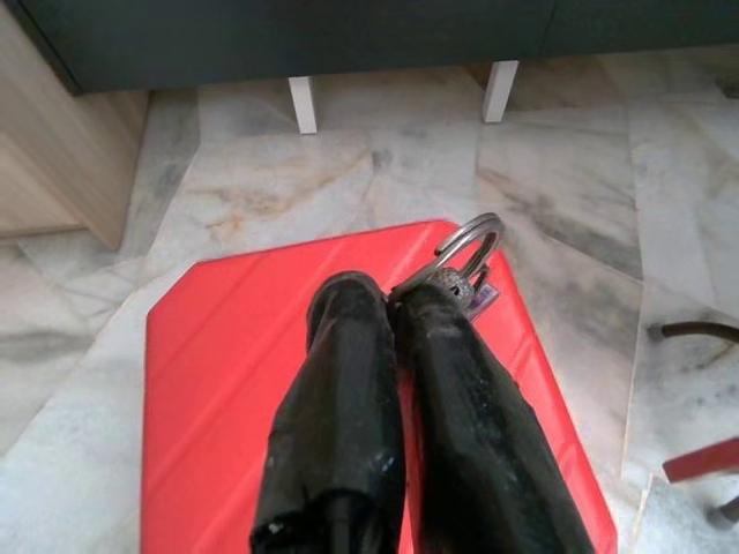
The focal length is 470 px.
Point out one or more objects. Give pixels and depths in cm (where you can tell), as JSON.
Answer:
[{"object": "keys", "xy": [468, 271]}, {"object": "red stool", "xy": [244, 382], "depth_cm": 29.8}]

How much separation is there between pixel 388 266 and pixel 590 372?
1.828ft

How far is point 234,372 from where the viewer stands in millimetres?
302

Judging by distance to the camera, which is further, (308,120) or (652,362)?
(308,120)

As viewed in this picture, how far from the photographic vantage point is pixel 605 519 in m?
0.258

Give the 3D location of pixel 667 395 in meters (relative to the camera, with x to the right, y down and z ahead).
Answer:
(0.466, 0.194, 0.726)

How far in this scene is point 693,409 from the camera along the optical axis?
713 millimetres

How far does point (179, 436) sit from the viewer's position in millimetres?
283

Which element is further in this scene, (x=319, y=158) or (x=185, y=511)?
(x=319, y=158)

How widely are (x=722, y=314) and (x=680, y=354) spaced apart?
0.119 metres

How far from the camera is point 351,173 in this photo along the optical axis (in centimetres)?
95.8

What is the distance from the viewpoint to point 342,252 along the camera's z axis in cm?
34.6

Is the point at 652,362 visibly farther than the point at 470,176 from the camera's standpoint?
No

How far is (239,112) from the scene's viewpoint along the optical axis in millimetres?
1047

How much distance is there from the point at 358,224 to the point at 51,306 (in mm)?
569

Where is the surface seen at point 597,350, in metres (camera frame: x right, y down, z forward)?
(0.374, 0.131, 0.765)

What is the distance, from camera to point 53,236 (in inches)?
35.35

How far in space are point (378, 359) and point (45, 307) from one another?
0.959m
